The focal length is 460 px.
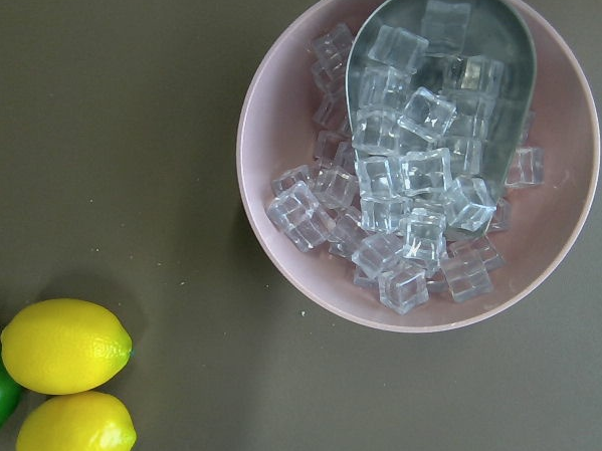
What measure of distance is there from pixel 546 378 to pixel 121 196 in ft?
1.200

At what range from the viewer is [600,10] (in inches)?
13.38

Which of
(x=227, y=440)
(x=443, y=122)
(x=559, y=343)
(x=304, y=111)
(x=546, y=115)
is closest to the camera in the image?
(x=443, y=122)

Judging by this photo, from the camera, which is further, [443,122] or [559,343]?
[559,343]

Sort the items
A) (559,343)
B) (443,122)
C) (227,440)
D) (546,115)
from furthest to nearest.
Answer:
(227,440)
(559,343)
(546,115)
(443,122)

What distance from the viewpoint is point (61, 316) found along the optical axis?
0.335 m

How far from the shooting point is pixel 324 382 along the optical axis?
0.375 metres

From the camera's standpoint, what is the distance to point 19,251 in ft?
1.260

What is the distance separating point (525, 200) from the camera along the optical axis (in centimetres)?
30.6

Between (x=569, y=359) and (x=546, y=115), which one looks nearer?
(x=546, y=115)

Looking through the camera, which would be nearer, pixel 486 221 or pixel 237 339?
pixel 486 221

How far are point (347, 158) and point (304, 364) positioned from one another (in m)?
0.171

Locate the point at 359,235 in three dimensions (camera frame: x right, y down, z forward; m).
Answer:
(0.038, 0.006, 0.301)

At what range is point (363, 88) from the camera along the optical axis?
27.2 cm

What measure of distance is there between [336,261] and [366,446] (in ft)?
0.543

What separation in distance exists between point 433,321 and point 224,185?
19.0 cm

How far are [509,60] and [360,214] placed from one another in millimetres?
123

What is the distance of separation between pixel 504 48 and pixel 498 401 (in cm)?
26.6

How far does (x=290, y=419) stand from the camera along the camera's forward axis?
1.243ft

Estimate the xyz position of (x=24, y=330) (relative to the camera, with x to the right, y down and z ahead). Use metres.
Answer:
(-0.194, 0.074, 0.328)

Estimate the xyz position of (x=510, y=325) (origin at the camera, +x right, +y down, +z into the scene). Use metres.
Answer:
(0.163, 0.078, 0.362)

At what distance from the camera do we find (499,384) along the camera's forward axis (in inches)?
14.40

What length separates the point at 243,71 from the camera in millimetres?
361
